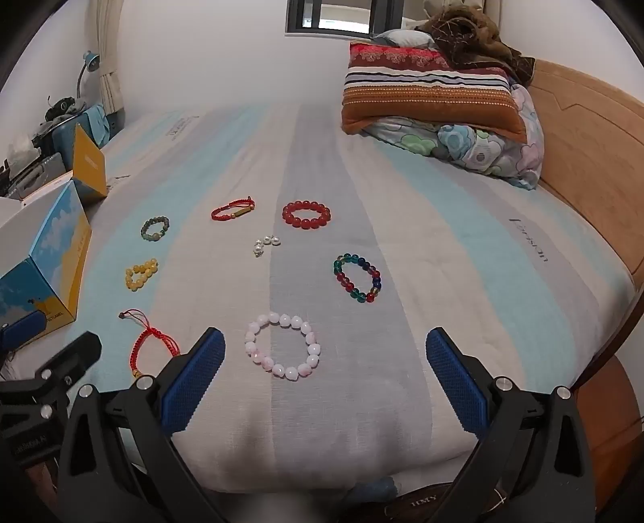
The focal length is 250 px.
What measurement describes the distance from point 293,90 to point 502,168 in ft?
3.291

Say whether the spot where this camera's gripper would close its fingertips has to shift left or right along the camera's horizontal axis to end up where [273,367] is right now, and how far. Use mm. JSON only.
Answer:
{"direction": "left", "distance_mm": 50}

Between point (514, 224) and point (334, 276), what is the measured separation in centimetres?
43.9

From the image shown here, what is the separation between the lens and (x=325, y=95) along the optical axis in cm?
104.6

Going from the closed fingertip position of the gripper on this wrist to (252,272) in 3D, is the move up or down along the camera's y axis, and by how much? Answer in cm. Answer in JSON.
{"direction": "up", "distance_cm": 2.4}

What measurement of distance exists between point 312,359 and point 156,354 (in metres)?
0.161

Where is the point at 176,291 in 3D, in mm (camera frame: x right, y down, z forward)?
(-180, 34, 252)

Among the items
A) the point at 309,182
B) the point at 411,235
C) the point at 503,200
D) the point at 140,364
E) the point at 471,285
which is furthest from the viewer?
the point at 503,200

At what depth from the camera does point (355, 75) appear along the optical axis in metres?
0.727

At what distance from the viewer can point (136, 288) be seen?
0.244m

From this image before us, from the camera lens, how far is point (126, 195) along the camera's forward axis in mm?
420

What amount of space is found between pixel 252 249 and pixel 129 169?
0.637 m

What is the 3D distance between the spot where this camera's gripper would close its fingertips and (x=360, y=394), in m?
0.108

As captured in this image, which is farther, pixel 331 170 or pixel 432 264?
pixel 331 170

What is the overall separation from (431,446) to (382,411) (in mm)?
59

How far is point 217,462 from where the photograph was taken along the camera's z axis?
0.443ft

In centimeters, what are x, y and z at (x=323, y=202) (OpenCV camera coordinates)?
(-1.0, -10.4, 42.2)

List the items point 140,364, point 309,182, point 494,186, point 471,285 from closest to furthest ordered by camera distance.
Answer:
point 140,364 → point 471,285 → point 309,182 → point 494,186

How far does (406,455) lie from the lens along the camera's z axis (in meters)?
0.155

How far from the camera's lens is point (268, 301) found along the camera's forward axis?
0.259m

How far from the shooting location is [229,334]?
0.225 m

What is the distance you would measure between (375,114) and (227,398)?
892 mm

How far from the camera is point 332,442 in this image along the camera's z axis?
0.534 feet

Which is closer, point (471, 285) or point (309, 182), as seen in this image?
point (471, 285)

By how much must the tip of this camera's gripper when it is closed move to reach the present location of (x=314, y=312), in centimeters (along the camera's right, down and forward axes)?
(-1.6, 1.6, 12.7)

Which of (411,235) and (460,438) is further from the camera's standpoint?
(411,235)

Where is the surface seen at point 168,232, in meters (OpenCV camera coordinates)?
(-0.250, -0.046, 0.325)
